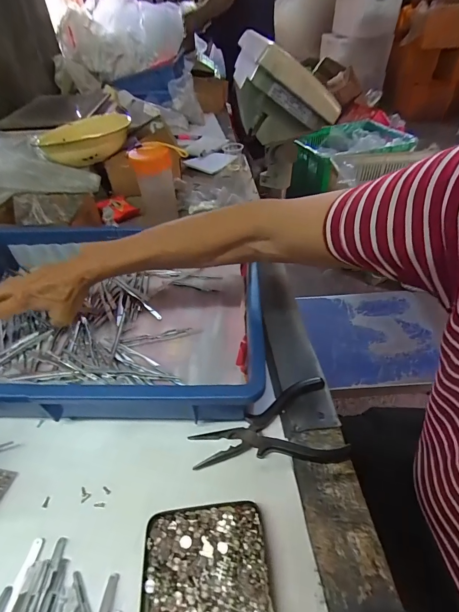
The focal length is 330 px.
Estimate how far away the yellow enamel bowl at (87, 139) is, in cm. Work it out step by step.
Edge pixels: (35, 146), (130, 117)
Physical size across the view ≈ 21.7 cm
Size in the image = sqrt((130 - 35)^2 + (146 - 117)^2) = 99 px
Depth = focal length * physical size / size in the image = 330 * 21.7 / 99 = 72.3 cm
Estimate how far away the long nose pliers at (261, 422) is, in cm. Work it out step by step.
Edge pixels: (193, 467), (348, 459)
Physical size across the view ≈ 15.9 cm
Size in the image = sqrt((348 - 193)^2 + (467 - 459)^2) = 155 px
Depth = focal length * physical size / size in the image = 330 * 15.9 / 155 = 33.9 cm
